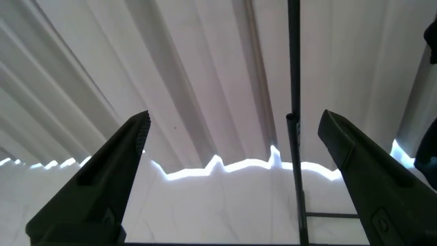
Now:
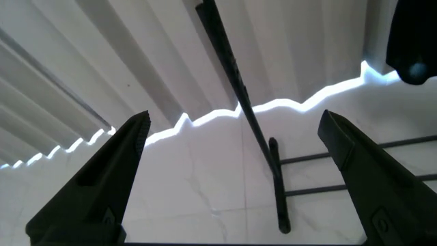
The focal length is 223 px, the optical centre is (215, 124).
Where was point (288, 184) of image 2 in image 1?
[312, 235]
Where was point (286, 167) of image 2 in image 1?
[311, 219]
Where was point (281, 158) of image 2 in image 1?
[307, 211]
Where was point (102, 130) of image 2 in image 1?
hidden
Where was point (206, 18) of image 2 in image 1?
[292, 122]
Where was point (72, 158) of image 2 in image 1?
hidden
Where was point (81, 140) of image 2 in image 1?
hidden
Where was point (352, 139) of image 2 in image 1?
on the gripper
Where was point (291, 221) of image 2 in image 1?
out of view
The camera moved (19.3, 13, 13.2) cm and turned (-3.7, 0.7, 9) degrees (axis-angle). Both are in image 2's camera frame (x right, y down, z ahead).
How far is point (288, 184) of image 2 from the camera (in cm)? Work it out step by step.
In image 1: (312, 235)
Lens distortion: small
With the camera's turn undone = (312, 235) rotated by (3.7, -0.7, -9) degrees = (321, 201)
Parallax in x = 321 - 288 = 33 px
Pixels from centre = 321 - 215 = 106 px
Depth = (focal length * move right - pixels from centre * move ahead) / parallax = (223 * 19.3 - 106 * 13.2) / 33 = (4303.9 - 1399.2) / 33 = 2904.7 / 33 = 88.0 cm
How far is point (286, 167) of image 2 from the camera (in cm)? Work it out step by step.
In image 1: (311, 219)
Lens distortion: small
With the camera's turn undone = (311, 219) rotated by (3.7, -0.7, -9) degrees = (318, 187)
Parallax in x = 318 - 286 = 32 px
Pixels from centre = 318 - 215 = 103 px
Depth = (focal length * move right - pixels from centre * move ahead) / parallax = (223 * 19.3 - 103 * 13.2) / 32 = (4303.9 - 1359.6) / 32 = 2944.3 / 32 = 92.0 cm
